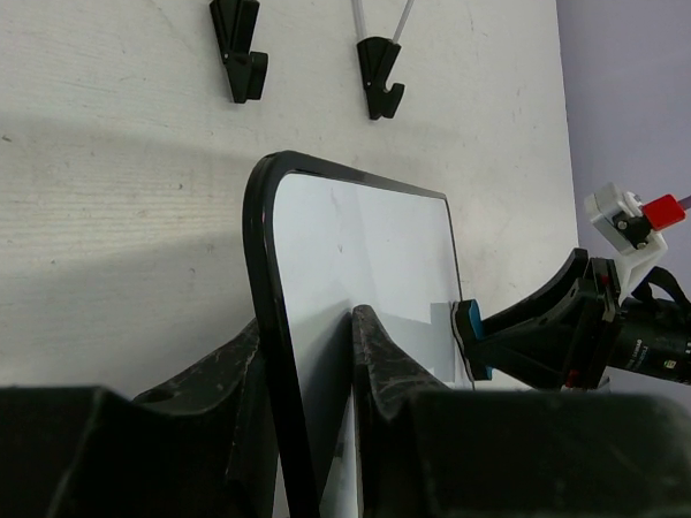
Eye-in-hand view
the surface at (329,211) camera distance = 149 mm
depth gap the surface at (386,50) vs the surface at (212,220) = 86 mm
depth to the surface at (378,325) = 122 mm
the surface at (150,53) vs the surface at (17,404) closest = The surface at (17,404)
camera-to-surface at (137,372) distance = 269 mm
